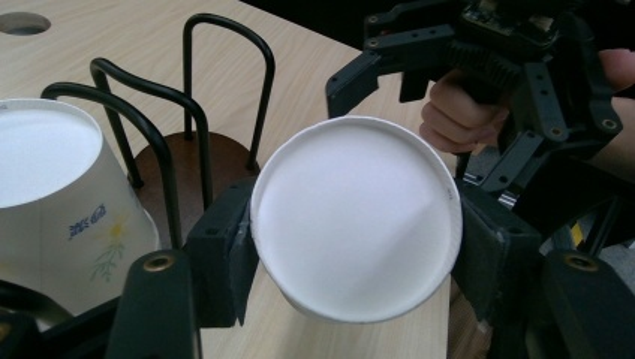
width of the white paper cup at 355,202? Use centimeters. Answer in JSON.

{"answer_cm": 5.3}

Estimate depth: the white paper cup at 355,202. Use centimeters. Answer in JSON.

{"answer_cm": 8.4}

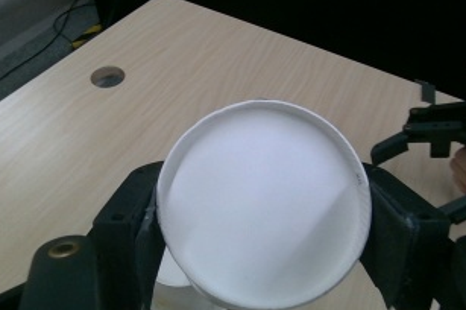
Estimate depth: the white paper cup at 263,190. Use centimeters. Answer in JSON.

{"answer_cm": 8.5}

